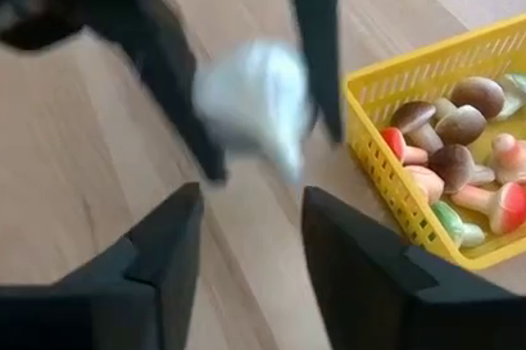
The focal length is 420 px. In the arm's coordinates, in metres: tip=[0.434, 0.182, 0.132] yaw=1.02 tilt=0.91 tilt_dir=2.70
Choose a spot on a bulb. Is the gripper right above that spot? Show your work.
Bulb: at (252, 100)
Where the gripper would land: (270, 294)
Offset right in the picture: about 0.001 m
Offset up in the picture: about 0.025 m
Picture right, in the arm's axes = (cos(yaw), sin(yaw)) = (cos(1.02), sin(1.02)) = (0.523, 0.852)
Picture up, in the arm's axes = (-sin(yaw), cos(yaw)) = (-0.852, 0.523)
Move = offset right * picture right + offset up * picture up = 0.001 * (0.523, 0.852) + 0.025 * (-0.852, 0.523) = (-0.021, 0.014) m
New position = tip + move = (0.434, 0.182) + (-0.021, 0.014) = (0.413, 0.196) m
Distance to move = sqrt((-0.021)^2 + 0.014^2) = 0.025 m
Lined up (within 0.02 m)? 0.025 >= 0.02, so no
